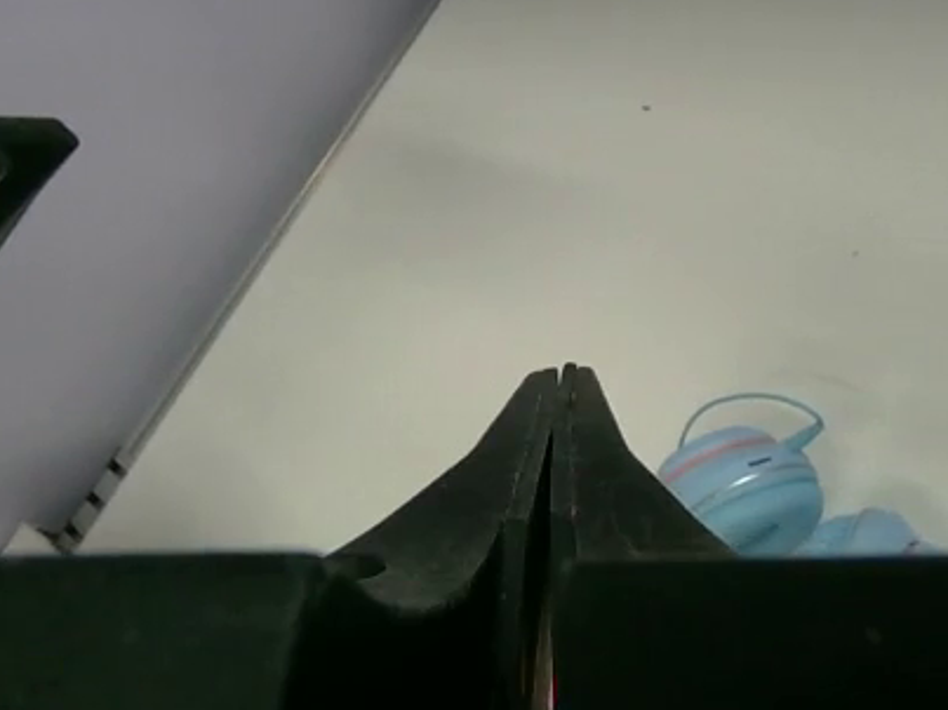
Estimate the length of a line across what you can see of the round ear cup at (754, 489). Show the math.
Actual size ≈ 6.6 cm
Opposite edges: (701, 436), (805, 540)
Size in pixels = √((805 - 701)² + (540 - 436)²) = 147 px
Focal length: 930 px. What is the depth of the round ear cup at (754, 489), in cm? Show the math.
Depth = focal length × actual size / size in pixels = 930 × 6.6 / 147 = 41.8 cm
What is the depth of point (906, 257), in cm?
51.1
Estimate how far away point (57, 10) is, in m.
0.68
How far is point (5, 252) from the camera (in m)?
0.70
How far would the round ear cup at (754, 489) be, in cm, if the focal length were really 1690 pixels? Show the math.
Depth = focal length × actual size / size in pixels = 1690 × 6.6 / 147 = 75.9 cm
